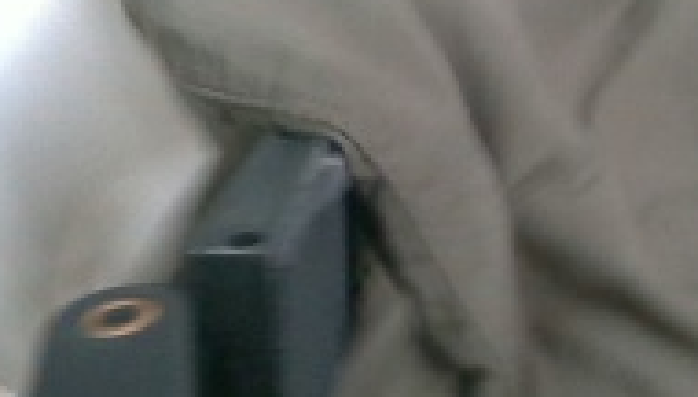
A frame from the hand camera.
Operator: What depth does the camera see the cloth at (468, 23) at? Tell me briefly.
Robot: Close to 0.17 metres.
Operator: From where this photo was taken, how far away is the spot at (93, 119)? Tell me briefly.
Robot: 0.16 metres, roughly.
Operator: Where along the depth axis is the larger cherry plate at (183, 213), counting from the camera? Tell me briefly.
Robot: I can't tell, because I don't see any larger cherry plate.
